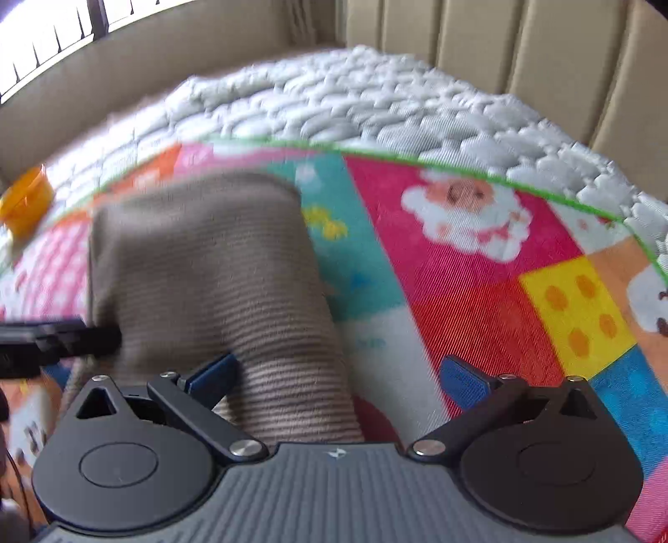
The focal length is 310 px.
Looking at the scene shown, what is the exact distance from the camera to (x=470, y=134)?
0.345 metres

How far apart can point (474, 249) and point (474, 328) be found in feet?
0.229

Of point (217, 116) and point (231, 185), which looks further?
point (217, 116)

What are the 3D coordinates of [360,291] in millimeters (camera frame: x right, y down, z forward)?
(15, 5, 209)

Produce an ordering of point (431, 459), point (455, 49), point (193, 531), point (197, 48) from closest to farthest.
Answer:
point (193, 531) < point (431, 459) < point (455, 49) < point (197, 48)

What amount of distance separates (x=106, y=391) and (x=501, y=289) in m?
0.233

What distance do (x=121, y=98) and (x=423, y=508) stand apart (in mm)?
1626

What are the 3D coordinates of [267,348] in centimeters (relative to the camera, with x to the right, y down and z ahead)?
(-3.2, 3.0, 13.8)

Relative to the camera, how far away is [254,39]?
112.2 centimetres

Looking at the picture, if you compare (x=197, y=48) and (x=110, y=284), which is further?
(x=197, y=48)

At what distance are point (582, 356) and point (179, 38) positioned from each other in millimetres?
1653

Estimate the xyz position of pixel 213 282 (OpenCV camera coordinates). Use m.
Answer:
(-0.064, -0.001, 0.154)

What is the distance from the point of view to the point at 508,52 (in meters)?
0.379

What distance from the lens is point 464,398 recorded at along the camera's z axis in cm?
10.8

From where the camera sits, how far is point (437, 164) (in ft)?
0.966

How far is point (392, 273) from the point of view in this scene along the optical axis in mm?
217

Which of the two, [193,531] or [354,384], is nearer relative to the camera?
[193,531]

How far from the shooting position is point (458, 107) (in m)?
0.399

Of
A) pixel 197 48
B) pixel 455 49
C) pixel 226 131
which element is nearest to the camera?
pixel 226 131

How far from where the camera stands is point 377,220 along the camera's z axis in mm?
250

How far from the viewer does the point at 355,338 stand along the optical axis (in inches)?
7.47

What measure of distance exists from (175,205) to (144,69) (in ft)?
4.680

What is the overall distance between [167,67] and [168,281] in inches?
57.90
